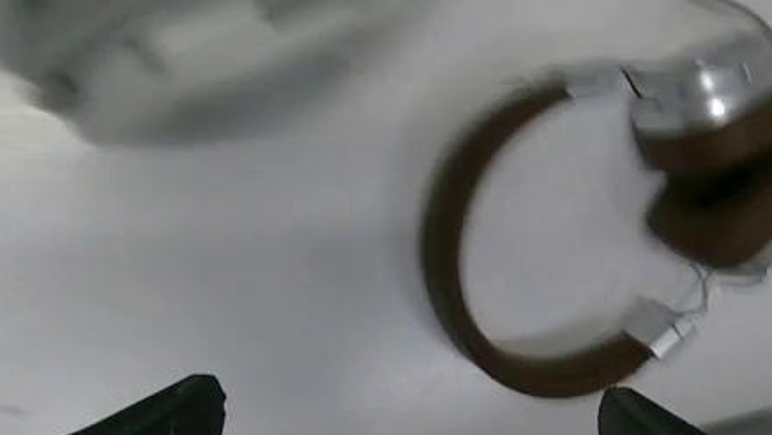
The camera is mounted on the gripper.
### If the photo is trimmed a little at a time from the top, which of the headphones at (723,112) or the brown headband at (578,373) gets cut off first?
The headphones.

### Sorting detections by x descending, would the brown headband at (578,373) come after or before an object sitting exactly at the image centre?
Before.

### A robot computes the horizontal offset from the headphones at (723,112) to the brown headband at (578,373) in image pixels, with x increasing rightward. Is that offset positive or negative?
Negative.

